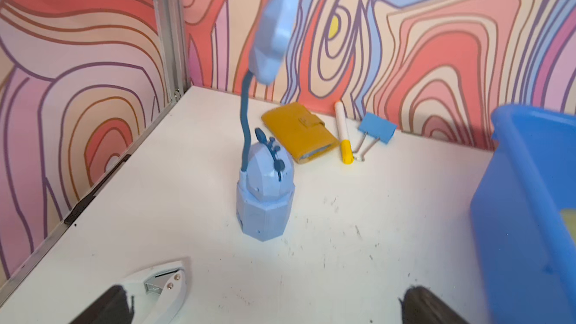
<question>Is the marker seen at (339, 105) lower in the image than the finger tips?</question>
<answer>No.</answer>
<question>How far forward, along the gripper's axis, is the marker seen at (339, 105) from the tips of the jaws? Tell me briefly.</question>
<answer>It's 41.4 cm.</answer>
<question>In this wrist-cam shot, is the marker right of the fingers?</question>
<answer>yes</answer>
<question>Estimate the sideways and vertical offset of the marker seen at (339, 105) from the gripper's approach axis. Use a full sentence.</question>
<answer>The gripper should go 13.1 cm to the right and 9.0 cm down.</answer>
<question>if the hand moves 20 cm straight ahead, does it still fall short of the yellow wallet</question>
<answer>yes</answer>
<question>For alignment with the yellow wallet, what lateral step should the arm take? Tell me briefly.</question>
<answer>Maybe 4.8 cm to the right.</answer>
